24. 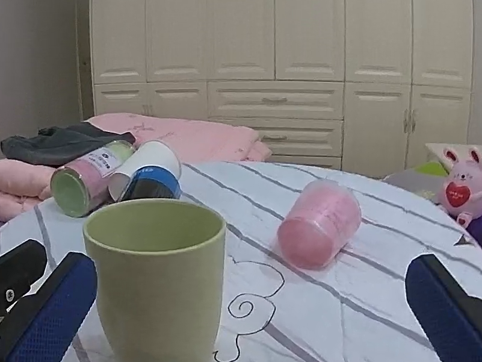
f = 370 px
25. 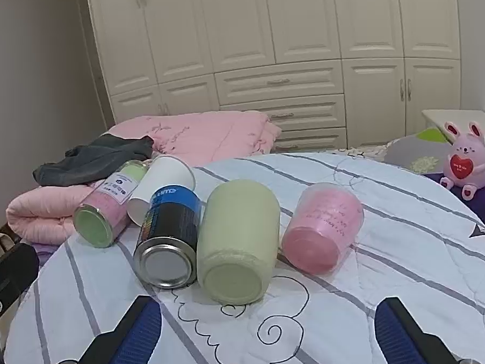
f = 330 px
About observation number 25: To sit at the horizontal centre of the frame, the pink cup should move left.
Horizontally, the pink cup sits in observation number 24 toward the right.
